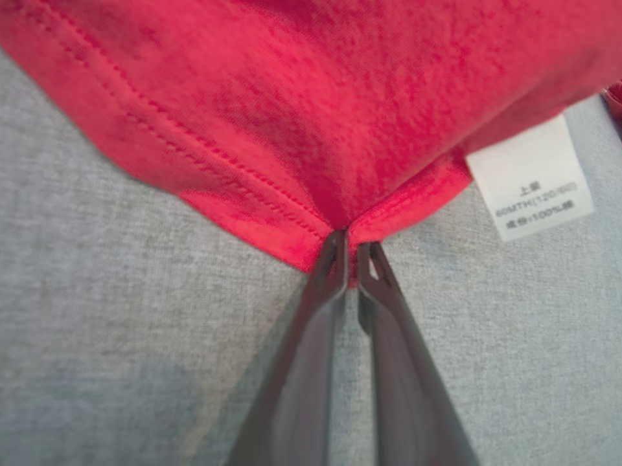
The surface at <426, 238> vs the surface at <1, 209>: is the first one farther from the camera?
Yes
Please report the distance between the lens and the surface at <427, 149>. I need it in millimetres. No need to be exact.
78
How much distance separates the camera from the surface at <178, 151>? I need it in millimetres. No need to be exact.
78
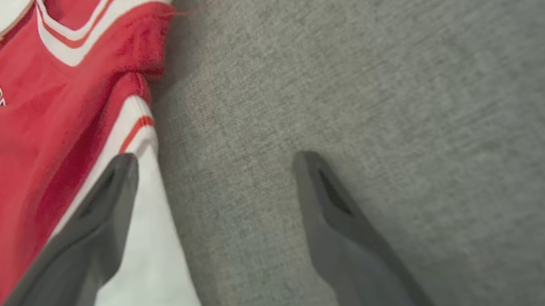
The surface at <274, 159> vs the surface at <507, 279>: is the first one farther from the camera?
Yes
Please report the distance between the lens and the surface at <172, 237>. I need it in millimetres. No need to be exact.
116
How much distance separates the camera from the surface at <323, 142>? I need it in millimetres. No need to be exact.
95
